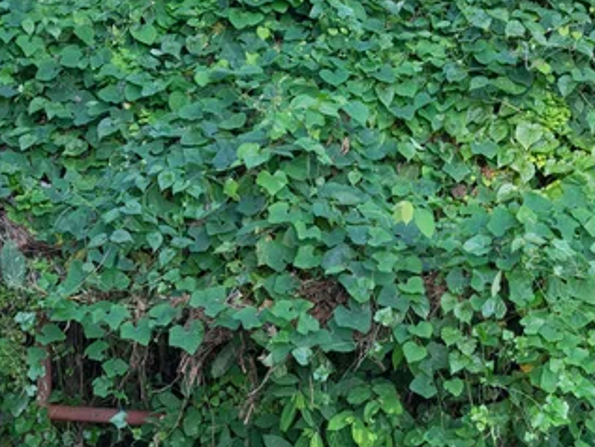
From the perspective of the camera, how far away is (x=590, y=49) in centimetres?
344

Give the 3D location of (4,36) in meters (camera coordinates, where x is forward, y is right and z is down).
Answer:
(3.74, -1.10, -0.71)

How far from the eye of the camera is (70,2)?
407 cm

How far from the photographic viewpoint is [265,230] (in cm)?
288

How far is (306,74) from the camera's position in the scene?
3.55m

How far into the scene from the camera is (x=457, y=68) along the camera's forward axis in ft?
11.7

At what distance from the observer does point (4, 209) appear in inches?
128

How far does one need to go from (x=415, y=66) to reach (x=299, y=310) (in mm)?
1298

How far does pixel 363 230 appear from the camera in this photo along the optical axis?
2783 mm

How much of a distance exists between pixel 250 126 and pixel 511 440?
1346mm

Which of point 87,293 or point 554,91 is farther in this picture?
point 554,91

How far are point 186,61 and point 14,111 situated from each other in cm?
67

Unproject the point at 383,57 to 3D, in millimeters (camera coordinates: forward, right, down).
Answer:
(3647, 325, -626)

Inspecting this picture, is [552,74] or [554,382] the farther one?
[552,74]

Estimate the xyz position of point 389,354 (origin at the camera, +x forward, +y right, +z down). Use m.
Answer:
(2.92, 0.28, 0.39)

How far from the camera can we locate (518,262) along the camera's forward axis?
8.69ft

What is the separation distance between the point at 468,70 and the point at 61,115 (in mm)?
1505

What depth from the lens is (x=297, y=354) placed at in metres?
2.58

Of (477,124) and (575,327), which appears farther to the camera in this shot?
(477,124)

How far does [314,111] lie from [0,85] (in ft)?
4.17

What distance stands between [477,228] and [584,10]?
4.11 feet
